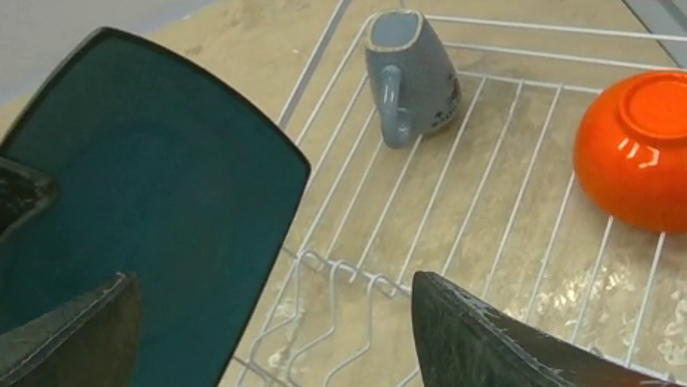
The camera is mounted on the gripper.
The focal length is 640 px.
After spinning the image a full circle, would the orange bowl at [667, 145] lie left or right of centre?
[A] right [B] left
A
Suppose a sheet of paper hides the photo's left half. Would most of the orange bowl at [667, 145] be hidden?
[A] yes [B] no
B
